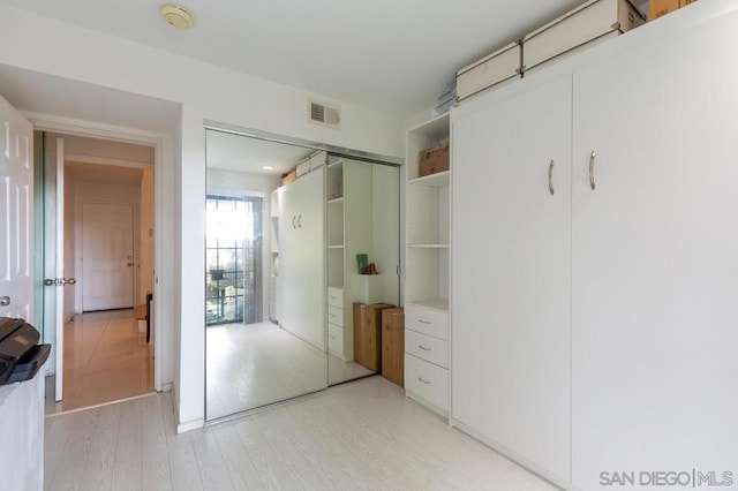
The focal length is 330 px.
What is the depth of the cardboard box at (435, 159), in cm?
257.5
